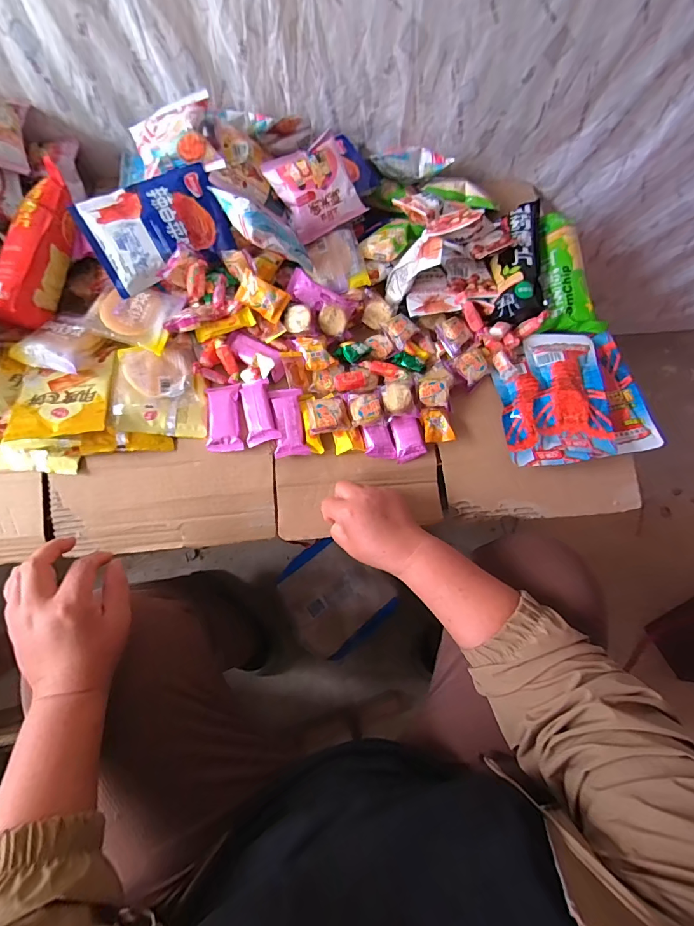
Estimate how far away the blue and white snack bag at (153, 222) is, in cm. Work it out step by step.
Edges: (94, 253), (216, 199)
True span ≈ 17.8 cm
Span in the image = sqrt((216 - 94)^2 + (253 - 199)^2) = 133 px
Focal length ≈ 390 px
Depth = focal length * true span / span in the image = 390 * 17.8 / 133 = 52.2 cm
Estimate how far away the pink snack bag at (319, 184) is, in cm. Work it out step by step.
Edges: (294, 152), (336, 229)
True span ≈ 12.7 cm
Span in the image = sqrt((336 - 294)^2 + (229 - 152)^2) = 88 px
Depth = focal length * true span / span in the image = 390 * 12.7 / 88 = 56.3 cm
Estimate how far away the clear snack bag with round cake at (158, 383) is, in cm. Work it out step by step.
Edges: (172, 339), (171, 437)
True span ≈ 12.8 cm
Span in the image = sqrt((172 - 171)^2 + (437 - 339)^2) = 98 px
Depth = focal length * true span / span in the image = 390 * 12.8 / 98 = 50.9 cm
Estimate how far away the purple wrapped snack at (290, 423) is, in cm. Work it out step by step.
Edges: (285, 388), (293, 456)
True span ≈ 9.1 cm
Span in the image = sqrt((293 - 285)^2 + (456 - 388)^2) = 68 px
Depth = focal length * true span / span in the image = 390 * 9.1 / 68 = 52.2 cm
